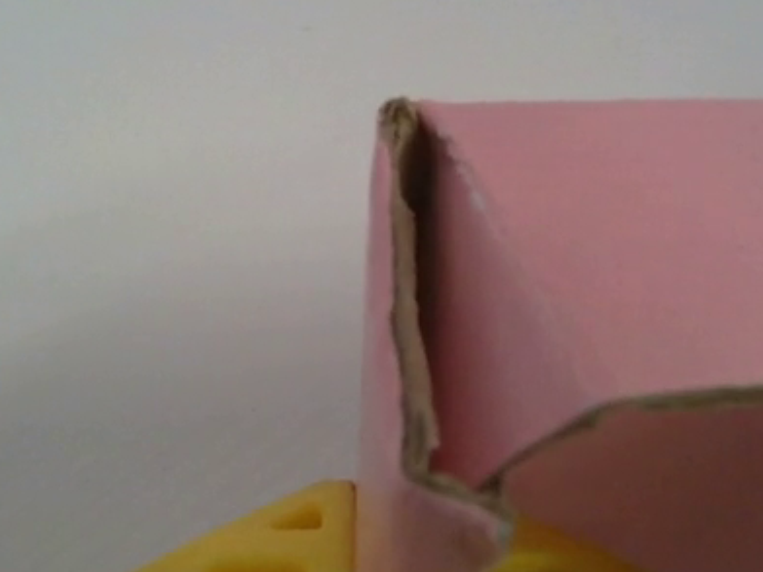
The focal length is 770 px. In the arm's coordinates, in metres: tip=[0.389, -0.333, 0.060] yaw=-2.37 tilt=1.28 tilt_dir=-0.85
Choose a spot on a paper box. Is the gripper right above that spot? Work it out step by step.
Paper box: at (701, 336)
Spot straight below the gripper: (402, 524)
Gap right in the image ≈ 0.014 m
Gap up in the image ≈ -0.008 m, ignoring height (the point only appears above the landing spot because of the viewpoint)
Image right, in the arm's axes = (cos(yaw), sin(yaw)) = (cos(-2.37), sin(-2.37)) = (-0.717, -0.697)
Image up, in the arm's axes = (-sin(yaw), cos(yaw)) = (0.697, -0.717)
Move = gap right * image right + gap up * image up = 0.014 * (-0.717, -0.697) + (-0.008) * (0.697, -0.717) = (-0.016, -0.004) m
Goal = tip + move = (0.389, -0.333) + (-0.016, -0.004) = (0.373, -0.337) m
Length of the move = sqrt((-0.016)^2 + (-0.004)^2) = 0.016 m
Lined up (within 0.02 m)? 0.016 < 0.02, so yes
